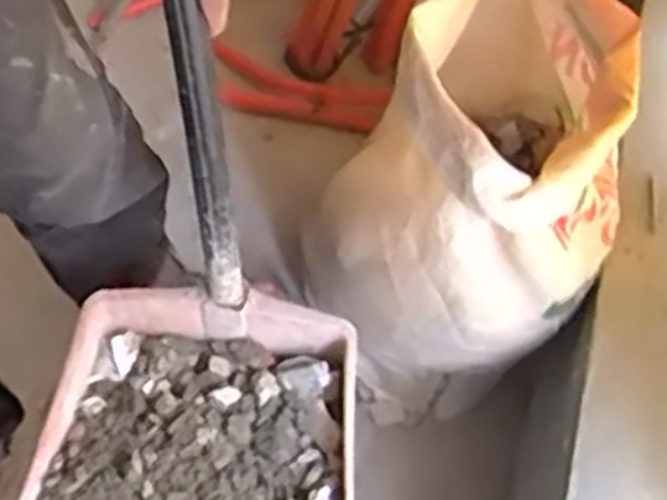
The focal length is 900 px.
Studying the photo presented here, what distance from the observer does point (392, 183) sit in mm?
717

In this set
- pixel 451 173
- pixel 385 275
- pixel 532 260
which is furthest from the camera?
pixel 385 275

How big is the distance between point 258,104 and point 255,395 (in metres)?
0.573

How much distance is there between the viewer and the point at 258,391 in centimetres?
75.6

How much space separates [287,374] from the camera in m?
0.757

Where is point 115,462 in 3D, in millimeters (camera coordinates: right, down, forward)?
(-168, 164, 726)

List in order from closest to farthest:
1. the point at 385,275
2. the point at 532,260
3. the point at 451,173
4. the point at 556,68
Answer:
1. the point at 451,173
2. the point at 532,260
3. the point at 385,275
4. the point at 556,68

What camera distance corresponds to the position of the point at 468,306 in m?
0.775

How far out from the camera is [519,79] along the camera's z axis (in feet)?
2.980

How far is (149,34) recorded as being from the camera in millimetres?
1287

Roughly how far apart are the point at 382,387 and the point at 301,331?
26.4cm

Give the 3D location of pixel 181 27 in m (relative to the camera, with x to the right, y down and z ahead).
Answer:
(-0.101, -0.148, 0.602)

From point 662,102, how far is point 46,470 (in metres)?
0.765

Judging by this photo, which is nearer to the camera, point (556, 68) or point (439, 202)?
point (439, 202)

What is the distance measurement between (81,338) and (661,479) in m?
0.495

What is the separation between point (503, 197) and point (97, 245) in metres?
0.367

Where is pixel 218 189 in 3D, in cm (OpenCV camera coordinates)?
(-8.7, -4.6, 68.8)

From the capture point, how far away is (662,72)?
3.526 ft

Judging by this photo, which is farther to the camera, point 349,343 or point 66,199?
point 349,343

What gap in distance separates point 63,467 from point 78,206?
20.8cm

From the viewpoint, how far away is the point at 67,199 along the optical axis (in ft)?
2.192

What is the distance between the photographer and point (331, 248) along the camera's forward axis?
0.875 metres
